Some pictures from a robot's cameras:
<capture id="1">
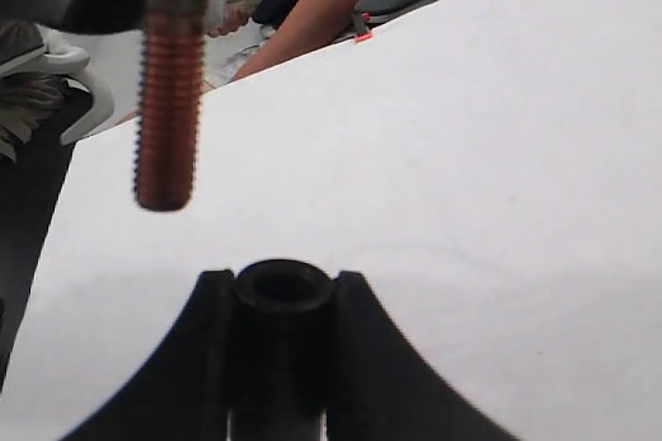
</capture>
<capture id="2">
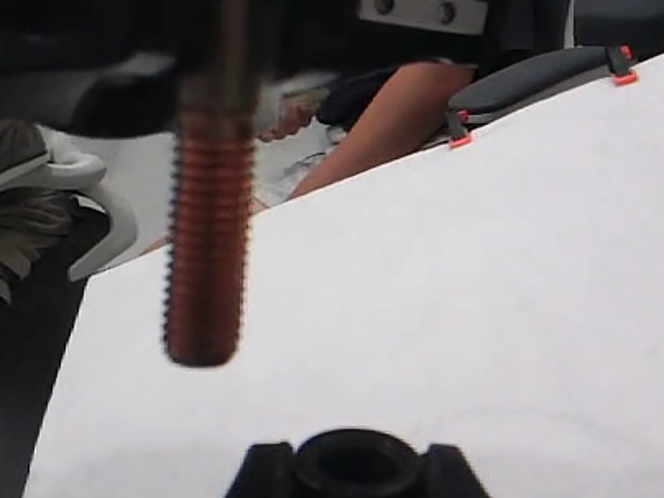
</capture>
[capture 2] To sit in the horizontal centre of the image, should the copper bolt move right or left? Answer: Right.
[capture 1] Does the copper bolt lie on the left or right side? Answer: Left.
